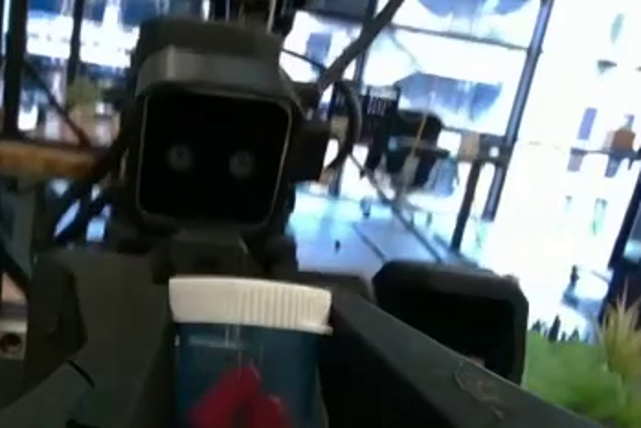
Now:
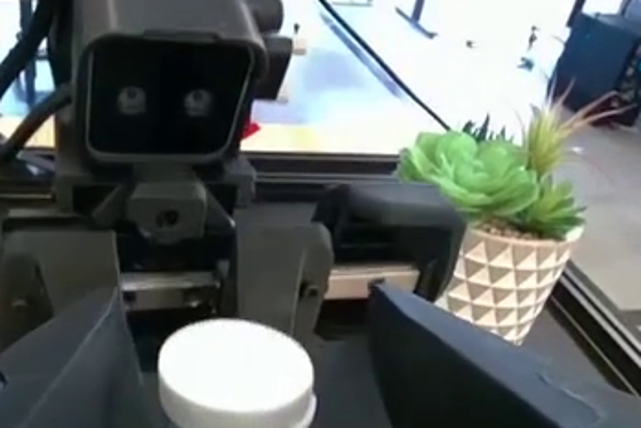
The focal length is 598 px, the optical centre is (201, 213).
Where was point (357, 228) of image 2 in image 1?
moved
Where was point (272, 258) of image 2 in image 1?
moved
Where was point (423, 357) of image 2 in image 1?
on the gripper
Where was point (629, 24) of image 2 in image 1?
out of view
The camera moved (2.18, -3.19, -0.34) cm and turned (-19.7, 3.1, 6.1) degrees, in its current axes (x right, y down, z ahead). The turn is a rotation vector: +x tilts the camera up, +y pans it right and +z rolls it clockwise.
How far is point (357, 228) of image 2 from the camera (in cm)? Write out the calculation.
Match in image 1: it moved, so can't triangulate
Depth by eye ≈ 18.4 cm
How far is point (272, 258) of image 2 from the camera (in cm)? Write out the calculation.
Match in image 1: it moved, so can't triangulate
Depth by eye ≈ 15.5 cm
